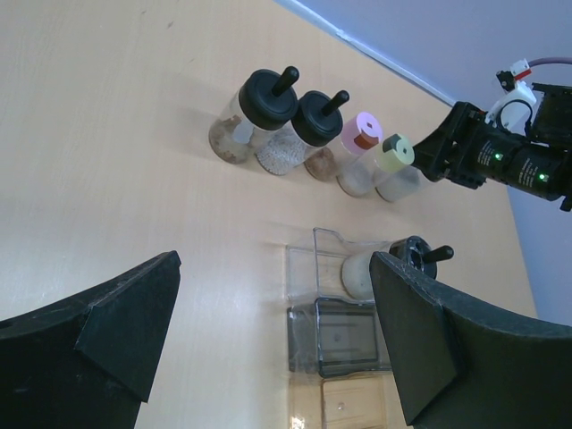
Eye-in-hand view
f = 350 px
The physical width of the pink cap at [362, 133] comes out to 5.5cm.
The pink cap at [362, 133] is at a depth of 43.9cm.
